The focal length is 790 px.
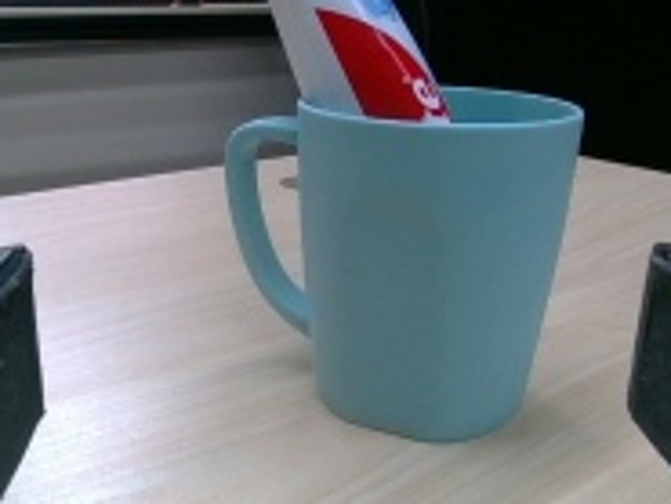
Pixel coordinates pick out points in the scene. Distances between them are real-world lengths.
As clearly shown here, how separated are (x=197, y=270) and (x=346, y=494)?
19.0 centimetres

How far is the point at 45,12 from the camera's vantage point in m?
1.100

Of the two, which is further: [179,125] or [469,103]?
[179,125]

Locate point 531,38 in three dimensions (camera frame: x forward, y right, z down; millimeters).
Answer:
(1493, 358, -397)

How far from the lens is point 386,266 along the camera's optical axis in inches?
9.29

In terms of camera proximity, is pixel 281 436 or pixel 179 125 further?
pixel 179 125

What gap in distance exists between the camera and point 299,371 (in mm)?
291

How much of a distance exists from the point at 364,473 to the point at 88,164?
147.9cm

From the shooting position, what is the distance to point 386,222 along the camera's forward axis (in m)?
0.230

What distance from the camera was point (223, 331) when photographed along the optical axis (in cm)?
32.2

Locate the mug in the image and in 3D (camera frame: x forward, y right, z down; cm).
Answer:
(429, 255), at (23.3, 2.7, 0.1)

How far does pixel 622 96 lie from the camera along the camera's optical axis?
4.489 ft

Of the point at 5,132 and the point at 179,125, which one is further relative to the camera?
the point at 179,125

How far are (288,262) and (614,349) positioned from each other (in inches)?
6.38

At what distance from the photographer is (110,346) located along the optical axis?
30.3 centimetres

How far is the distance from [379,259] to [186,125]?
5.123ft

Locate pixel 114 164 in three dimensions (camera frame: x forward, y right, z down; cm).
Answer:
(163.4, -47.2, -18.5)

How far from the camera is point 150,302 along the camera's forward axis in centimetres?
34.6
